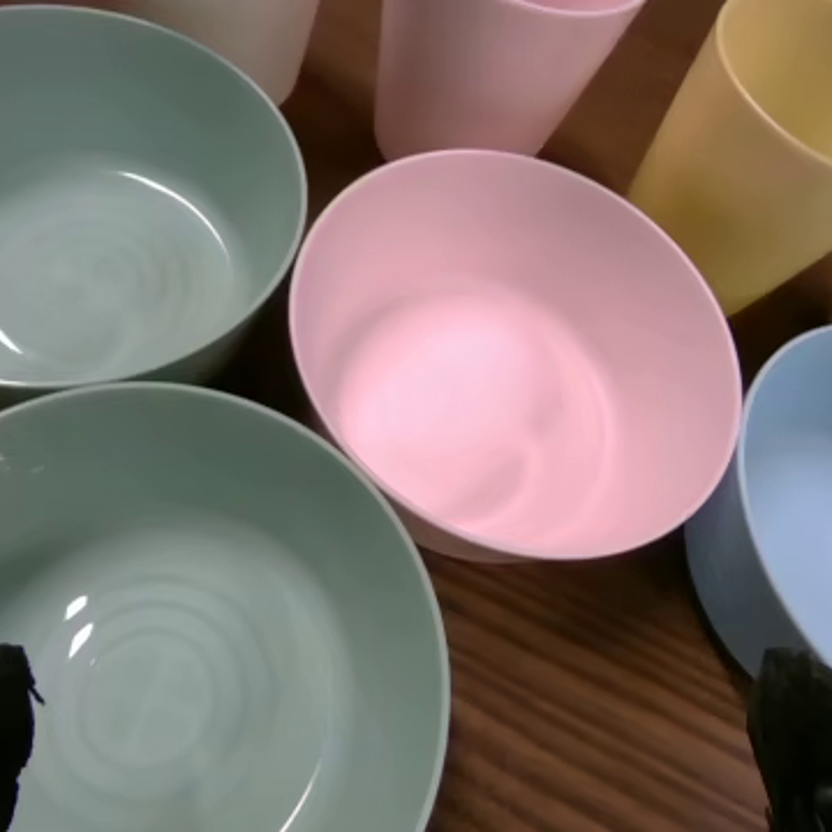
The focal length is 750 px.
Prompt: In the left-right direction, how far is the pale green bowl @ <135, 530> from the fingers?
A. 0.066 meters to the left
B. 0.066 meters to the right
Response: A

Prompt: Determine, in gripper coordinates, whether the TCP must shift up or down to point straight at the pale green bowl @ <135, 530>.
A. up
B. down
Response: B

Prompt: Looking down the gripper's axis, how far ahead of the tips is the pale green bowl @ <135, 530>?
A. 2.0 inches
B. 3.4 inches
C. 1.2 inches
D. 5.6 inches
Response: B

